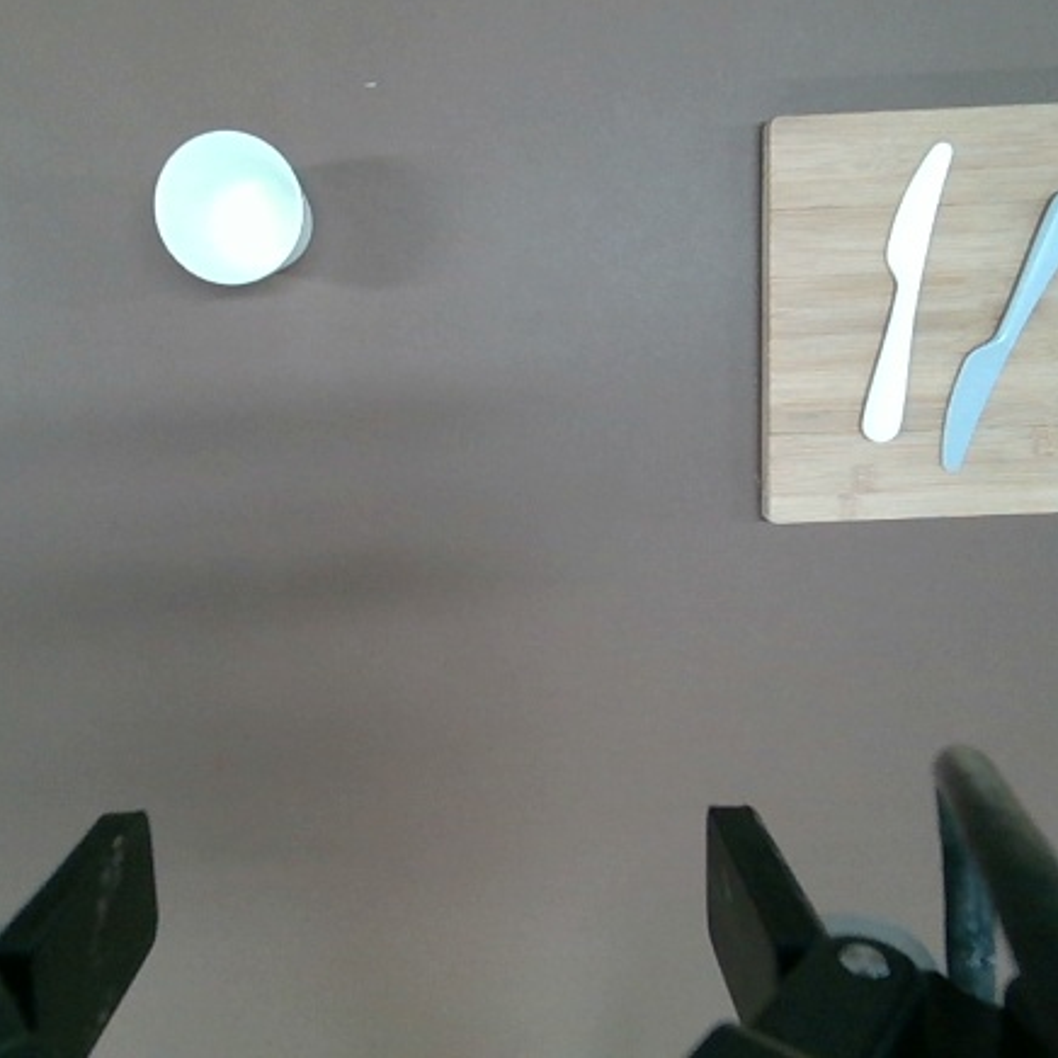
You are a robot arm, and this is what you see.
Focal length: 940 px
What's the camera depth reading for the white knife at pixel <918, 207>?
53.3 centimetres
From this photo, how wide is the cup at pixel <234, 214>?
7.7 centimetres
